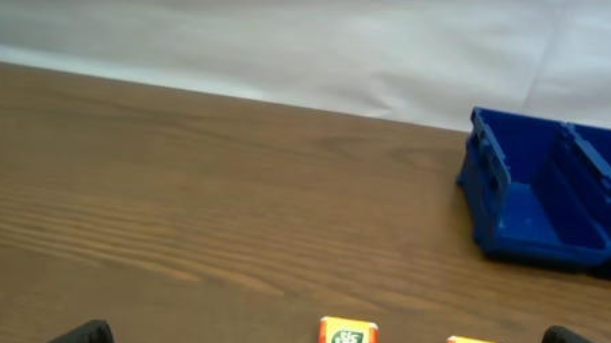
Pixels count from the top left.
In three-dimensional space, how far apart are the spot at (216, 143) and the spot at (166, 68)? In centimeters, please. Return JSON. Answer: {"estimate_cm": 19.4}
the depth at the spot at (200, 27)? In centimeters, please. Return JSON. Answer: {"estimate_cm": 60.1}
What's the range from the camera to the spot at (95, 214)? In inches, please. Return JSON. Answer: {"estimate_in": 14.9}
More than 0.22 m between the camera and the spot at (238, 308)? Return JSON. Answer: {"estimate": true}
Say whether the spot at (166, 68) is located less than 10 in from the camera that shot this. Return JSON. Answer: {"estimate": false}
